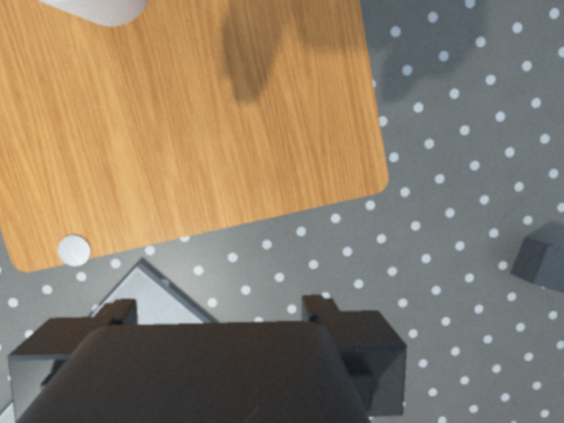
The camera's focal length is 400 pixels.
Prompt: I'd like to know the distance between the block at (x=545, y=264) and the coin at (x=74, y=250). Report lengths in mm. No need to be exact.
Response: 359 millimeters

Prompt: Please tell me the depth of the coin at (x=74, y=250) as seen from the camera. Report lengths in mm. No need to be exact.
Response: 303 millimeters

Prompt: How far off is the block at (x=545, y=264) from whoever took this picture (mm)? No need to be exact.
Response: 317 millimeters

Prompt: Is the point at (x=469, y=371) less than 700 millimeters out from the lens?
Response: yes

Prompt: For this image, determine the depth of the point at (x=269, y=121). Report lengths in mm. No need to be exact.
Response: 304 millimeters

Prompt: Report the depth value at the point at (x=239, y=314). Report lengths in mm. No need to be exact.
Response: 327 millimeters

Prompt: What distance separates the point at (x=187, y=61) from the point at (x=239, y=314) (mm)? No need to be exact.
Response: 199 millimeters

